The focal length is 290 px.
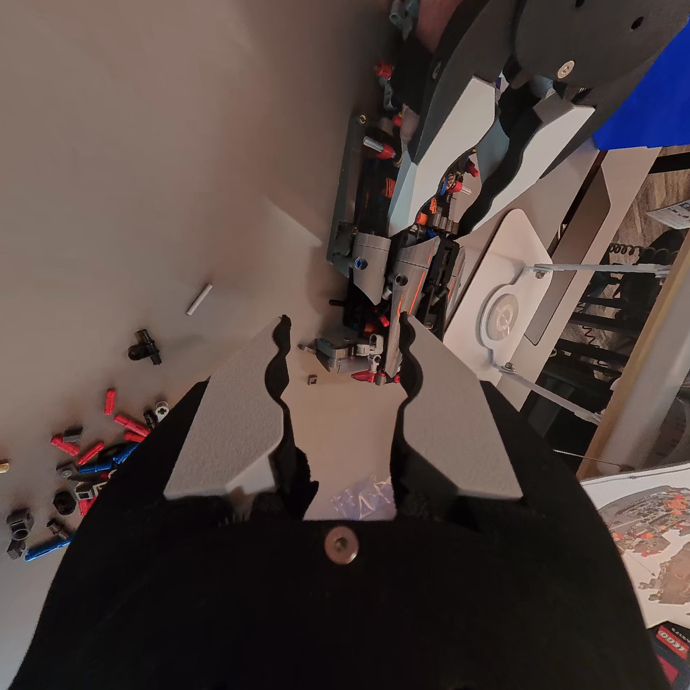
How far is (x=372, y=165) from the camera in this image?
215 millimetres

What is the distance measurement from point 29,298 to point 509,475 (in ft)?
0.732

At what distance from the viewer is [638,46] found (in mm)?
118

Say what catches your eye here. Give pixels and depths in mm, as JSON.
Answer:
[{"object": "white axle", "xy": [199, 299], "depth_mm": 188}, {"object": "instruction booklet", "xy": [649, 537], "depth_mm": 252}]

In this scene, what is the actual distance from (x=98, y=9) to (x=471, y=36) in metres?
0.167

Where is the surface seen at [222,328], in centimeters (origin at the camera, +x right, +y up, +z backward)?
(-8.6, 1.2, -20.5)

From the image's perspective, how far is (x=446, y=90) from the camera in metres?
0.124

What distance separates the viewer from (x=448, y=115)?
134 mm

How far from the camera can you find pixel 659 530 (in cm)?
24.7

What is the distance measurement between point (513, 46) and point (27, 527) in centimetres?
34.3

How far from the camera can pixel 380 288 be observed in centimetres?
20.9

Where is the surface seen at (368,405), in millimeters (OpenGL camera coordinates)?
(25, -64, -307)

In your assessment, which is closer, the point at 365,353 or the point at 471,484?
the point at 471,484

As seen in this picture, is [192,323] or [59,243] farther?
[192,323]

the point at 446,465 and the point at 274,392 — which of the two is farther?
the point at 274,392

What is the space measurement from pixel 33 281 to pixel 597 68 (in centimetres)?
28.1

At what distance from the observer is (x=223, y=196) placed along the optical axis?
0.182 m

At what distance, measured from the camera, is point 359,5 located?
0.190 m
